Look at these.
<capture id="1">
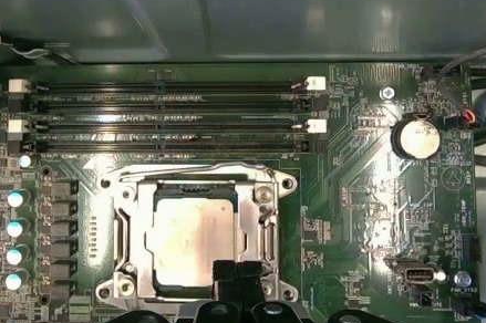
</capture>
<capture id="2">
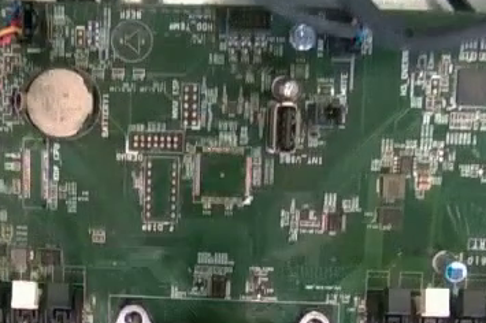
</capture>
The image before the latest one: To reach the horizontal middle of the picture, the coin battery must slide left.
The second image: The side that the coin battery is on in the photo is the left.
